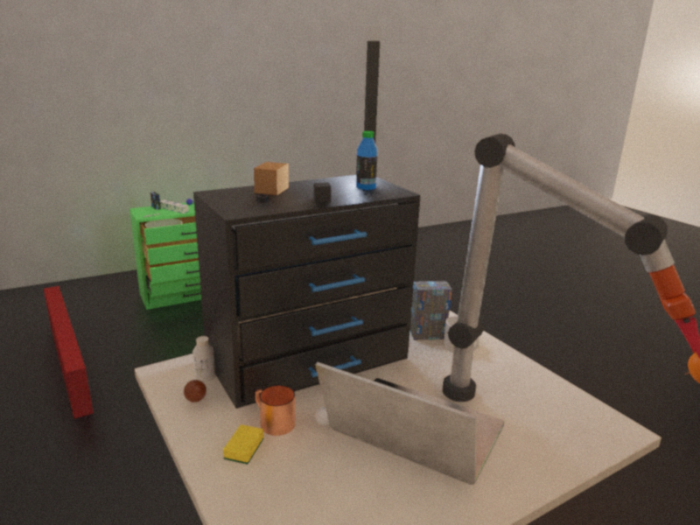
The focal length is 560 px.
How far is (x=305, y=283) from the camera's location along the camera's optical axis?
134.6 cm

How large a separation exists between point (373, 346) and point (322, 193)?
1.484ft

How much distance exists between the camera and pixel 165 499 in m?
1.918

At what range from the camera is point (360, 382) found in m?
1.145

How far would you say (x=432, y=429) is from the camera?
111.8 cm

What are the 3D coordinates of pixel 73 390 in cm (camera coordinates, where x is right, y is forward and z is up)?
(-111.5, 225.2, -51.6)

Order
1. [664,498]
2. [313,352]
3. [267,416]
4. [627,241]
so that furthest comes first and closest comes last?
[664,498] → [313,352] → [267,416] → [627,241]

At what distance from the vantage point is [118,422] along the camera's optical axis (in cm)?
228.7

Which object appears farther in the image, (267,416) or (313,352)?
(313,352)

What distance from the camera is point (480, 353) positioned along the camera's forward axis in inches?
65.58

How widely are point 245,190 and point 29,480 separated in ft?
4.587

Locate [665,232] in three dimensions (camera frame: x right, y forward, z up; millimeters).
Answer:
(613, 1088, 59)

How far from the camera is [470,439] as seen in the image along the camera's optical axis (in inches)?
42.38

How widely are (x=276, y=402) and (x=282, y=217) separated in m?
0.450

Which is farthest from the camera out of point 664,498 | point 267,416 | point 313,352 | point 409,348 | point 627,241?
point 664,498

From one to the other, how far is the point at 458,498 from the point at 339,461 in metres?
0.260

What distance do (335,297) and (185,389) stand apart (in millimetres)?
436

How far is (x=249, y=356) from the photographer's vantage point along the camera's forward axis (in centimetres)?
133.8

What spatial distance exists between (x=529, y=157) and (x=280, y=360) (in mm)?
750

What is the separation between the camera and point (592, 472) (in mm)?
1213

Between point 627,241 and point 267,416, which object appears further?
point 267,416

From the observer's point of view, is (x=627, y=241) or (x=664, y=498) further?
(x=664, y=498)

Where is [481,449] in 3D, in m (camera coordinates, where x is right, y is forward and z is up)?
(0.295, 1.255, -0.419)
